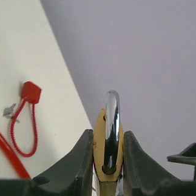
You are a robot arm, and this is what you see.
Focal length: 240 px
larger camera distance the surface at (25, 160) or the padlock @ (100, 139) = surface at (25, 160)
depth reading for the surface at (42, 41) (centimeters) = 56.6
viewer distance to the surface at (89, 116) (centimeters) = 70.2
